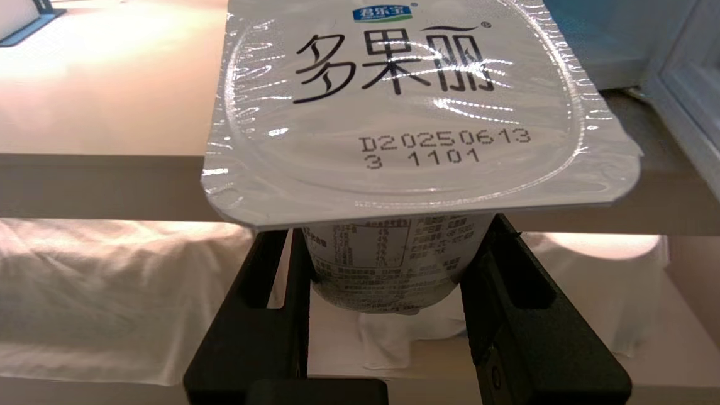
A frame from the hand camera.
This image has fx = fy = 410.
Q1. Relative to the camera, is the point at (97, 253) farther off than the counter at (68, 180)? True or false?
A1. True.

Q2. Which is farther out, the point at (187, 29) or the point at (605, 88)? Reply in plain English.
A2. The point at (187, 29) is the farther one.

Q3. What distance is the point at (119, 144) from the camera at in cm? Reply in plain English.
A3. Depth: 43.0 cm.

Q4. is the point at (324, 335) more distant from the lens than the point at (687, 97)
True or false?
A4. True.

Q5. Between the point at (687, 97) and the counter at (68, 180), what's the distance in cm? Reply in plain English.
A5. Roughly 65.5 cm.

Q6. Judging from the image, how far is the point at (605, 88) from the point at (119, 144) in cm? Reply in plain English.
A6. Approximately 57.0 cm.

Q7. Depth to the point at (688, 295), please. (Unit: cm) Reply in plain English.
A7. Roughly 89.0 cm from the viewpoint.

